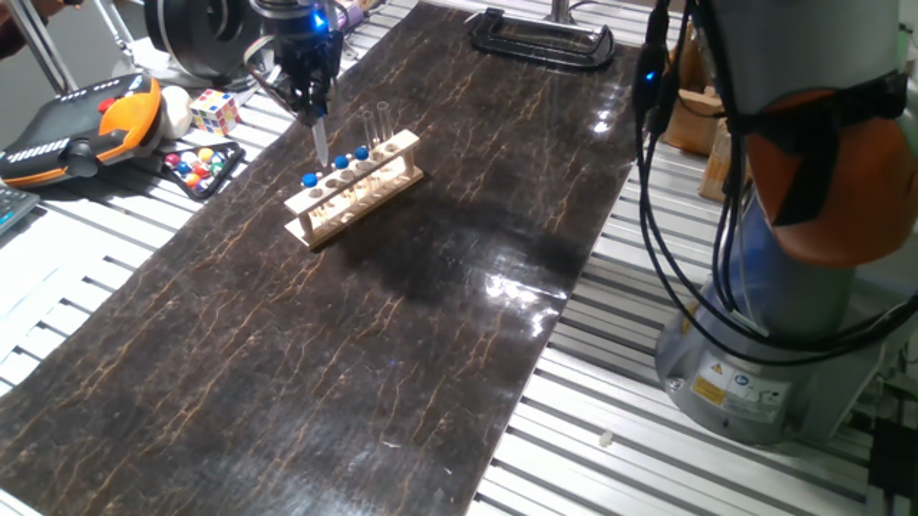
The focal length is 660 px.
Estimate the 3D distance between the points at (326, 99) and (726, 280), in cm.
54.6
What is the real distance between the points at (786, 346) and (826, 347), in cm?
3.9
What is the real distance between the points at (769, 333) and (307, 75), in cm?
59.8
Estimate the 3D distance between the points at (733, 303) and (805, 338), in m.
0.073
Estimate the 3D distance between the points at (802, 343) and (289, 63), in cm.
63.7
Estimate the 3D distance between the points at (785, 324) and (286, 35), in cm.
61.3
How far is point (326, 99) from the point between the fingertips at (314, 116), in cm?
3.0
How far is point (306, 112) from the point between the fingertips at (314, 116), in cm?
3.3
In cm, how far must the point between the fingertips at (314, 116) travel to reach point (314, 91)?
3.5
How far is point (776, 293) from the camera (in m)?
0.652
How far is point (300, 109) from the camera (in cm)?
84.8
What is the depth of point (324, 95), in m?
0.872
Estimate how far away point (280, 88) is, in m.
0.785
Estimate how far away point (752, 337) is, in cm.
66.3
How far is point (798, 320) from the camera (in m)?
0.643
